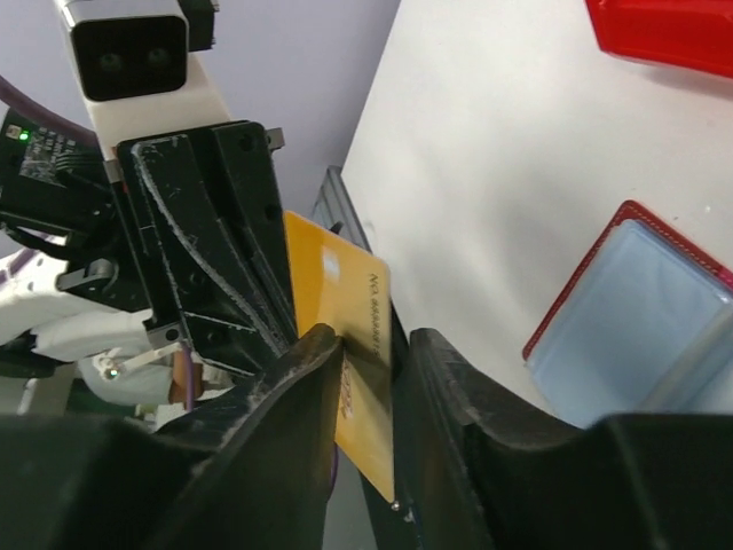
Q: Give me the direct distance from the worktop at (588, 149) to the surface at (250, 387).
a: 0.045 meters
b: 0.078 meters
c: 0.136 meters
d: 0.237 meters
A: d
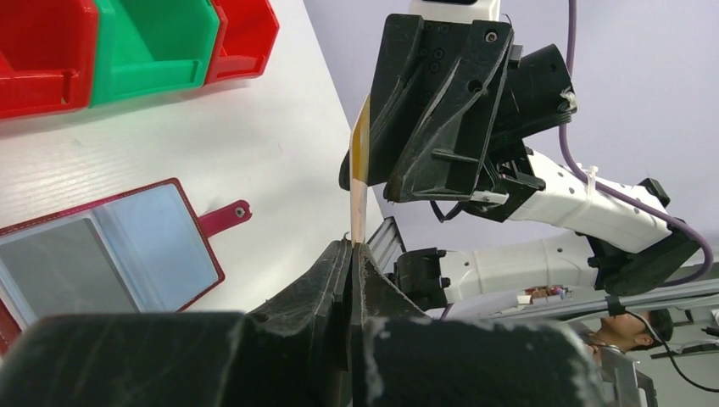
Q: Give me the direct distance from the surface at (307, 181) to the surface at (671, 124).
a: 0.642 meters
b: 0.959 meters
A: a
